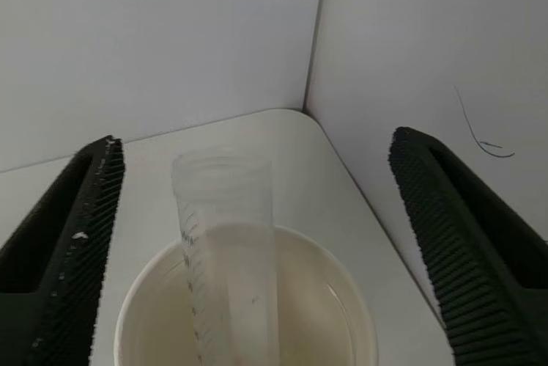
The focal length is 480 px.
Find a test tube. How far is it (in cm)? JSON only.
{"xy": [231, 262], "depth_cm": 16.3}
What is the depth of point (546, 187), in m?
0.153
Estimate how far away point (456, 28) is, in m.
0.174
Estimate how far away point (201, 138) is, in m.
0.316
